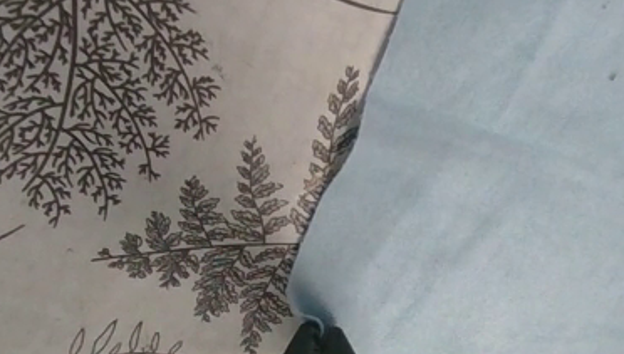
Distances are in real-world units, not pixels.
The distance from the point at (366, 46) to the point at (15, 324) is 3.0 inches.
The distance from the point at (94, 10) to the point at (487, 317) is 4.3 inches.
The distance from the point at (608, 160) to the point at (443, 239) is 1.6 inches.
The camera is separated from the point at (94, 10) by 4.2 inches.
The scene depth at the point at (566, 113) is 5.7 inches.
